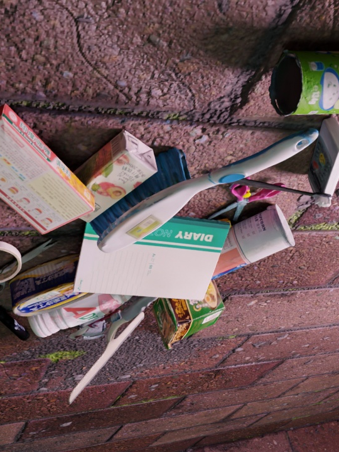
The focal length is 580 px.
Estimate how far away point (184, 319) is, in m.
0.978
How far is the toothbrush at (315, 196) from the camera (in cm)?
79.2
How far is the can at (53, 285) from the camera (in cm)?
90.3
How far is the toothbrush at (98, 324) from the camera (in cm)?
101.3
